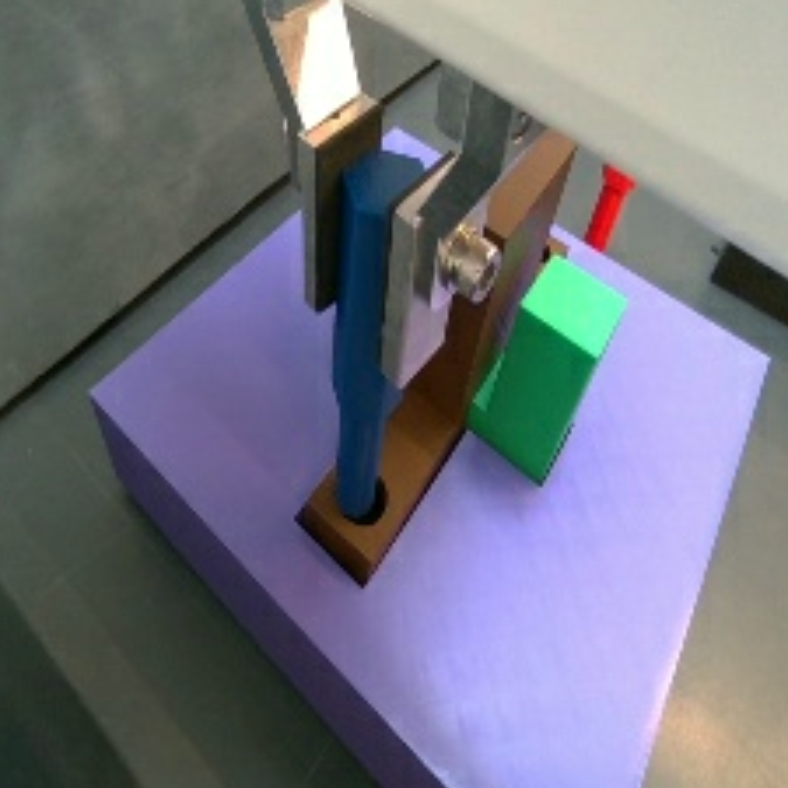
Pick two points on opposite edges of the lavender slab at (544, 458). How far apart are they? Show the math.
Physical size ≈ 24.1 cm
Edges: (293, 677), (703, 321)
Size in the image = √((703 − 293)² + (677 − 321)²) = 543 px
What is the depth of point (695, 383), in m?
0.257
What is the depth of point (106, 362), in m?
0.318
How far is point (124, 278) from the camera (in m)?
0.331
